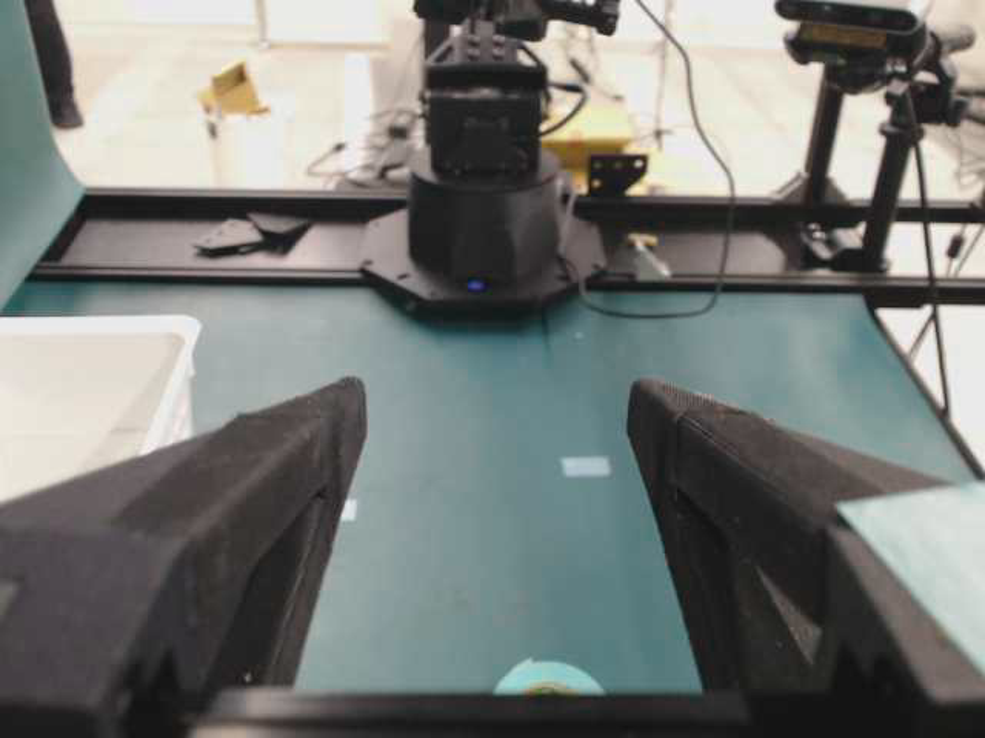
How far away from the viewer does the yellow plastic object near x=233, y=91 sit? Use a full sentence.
From the lens, the yellow plastic object near x=233, y=91 is about 115.8 inches away.
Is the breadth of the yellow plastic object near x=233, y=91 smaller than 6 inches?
yep
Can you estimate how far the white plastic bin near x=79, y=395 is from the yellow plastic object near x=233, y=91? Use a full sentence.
The real-world distance between the yellow plastic object near x=233, y=91 and the white plastic bin near x=79, y=395 is approximately 102.4 inches.
